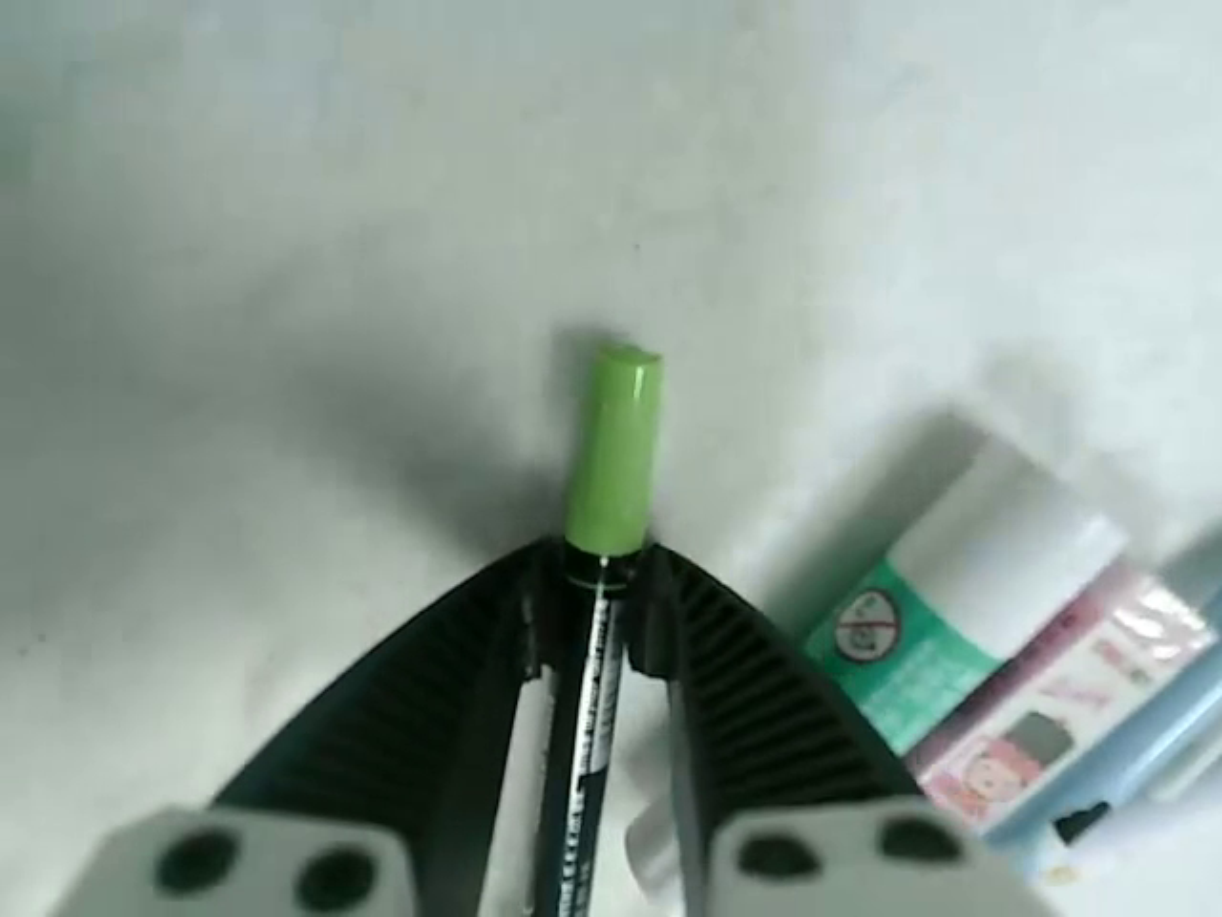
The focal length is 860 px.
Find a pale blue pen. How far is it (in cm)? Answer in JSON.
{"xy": [1146, 734], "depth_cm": 13.5}
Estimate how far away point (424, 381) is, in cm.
11.2
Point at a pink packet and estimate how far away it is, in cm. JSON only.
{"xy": [1060, 694], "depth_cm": 12.9}
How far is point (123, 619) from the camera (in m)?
0.12
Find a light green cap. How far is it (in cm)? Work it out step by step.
Location: (615, 446)
Endpoints: (602, 554), (628, 344)
Size in pixels = sqrt((628 - 602)^2 + (554 - 344)^2) = 212 px
Real size: about 3.0 cm
Depth = focal length * real size / size in pixels = 860 * 3.0 / 212 = 12.2 cm
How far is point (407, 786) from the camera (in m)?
0.09
